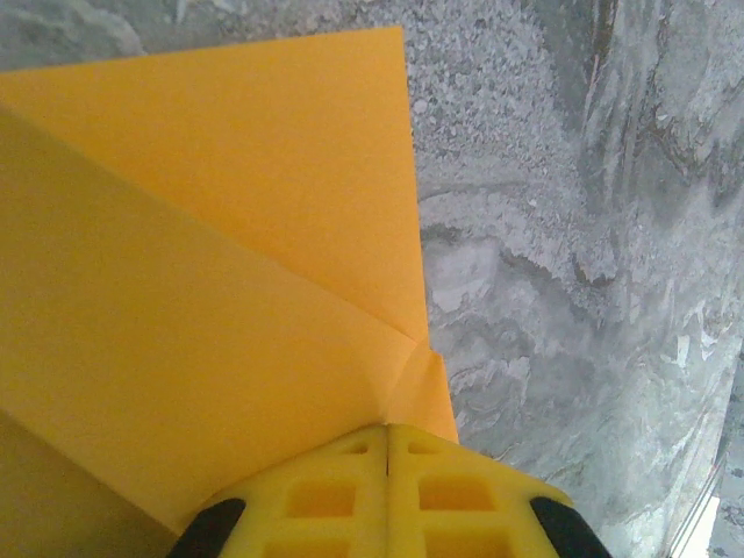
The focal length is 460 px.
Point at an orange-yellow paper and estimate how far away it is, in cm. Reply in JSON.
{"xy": [213, 281], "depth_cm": 6.2}
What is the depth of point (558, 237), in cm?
13.2
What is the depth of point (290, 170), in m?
0.067
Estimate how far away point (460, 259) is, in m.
0.102
